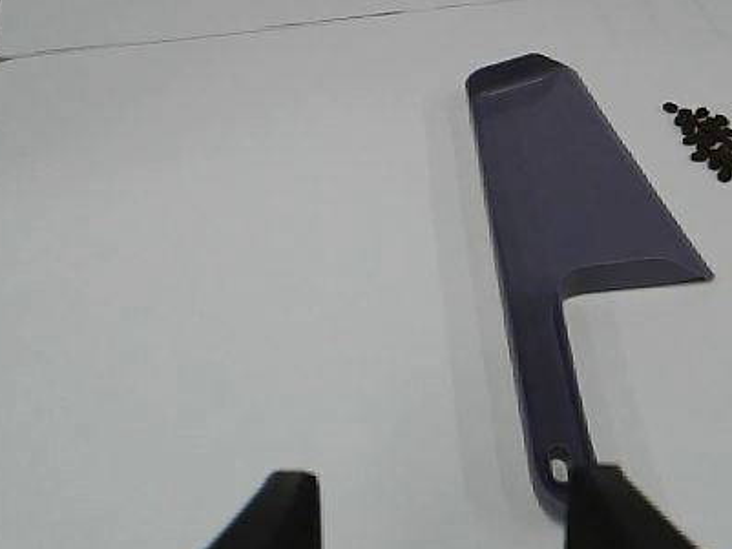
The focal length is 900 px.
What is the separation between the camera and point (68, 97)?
1.713 ft

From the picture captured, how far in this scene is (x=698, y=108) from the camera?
45.5 cm

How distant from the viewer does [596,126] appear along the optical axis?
1.466 feet

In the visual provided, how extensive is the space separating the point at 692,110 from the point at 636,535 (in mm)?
403

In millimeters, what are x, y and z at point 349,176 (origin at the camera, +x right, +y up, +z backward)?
(-8, 49, -455)

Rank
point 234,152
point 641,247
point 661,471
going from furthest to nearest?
point 234,152, point 641,247, point 661,471

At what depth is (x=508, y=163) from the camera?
1.438ft

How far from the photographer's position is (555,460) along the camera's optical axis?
1.099 feet

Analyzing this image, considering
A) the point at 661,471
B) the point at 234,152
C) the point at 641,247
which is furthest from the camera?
the point at 234,152

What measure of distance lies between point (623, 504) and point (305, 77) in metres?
0.438

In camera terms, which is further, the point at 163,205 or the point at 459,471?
the point at 163,205

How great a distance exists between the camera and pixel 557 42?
19.87 inches

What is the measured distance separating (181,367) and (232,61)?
0.697 feet

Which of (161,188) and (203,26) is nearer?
(161,188)

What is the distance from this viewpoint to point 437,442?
1.144 feet

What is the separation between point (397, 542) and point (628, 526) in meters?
0.239

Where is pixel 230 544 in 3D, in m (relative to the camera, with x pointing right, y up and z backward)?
(-0.014, -0.028, -0.096)

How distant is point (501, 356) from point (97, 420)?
168 mm

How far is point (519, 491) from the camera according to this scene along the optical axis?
1.084ft

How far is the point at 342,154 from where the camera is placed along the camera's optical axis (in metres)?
0.467

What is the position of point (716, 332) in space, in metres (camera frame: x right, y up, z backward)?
(0.144, -0.024, -0.362)

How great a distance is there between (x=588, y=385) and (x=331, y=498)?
11.1 centimetres

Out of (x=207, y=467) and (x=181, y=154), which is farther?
(x=181, y=154)
